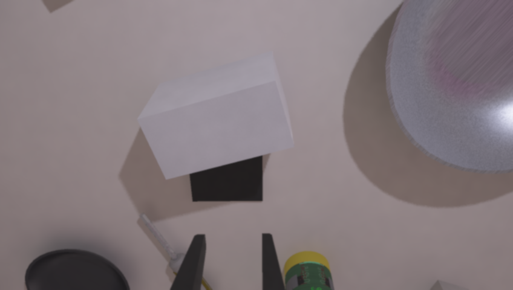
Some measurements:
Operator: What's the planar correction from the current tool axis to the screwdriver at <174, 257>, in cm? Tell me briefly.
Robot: Shift 7.7 centimeters left and 20.4 centimeters down.
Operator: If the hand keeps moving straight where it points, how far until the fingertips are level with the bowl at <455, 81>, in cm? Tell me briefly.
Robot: 21.3 centimeters or so.
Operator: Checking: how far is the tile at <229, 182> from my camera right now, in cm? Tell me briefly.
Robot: Maybe 37.4 centimeters.
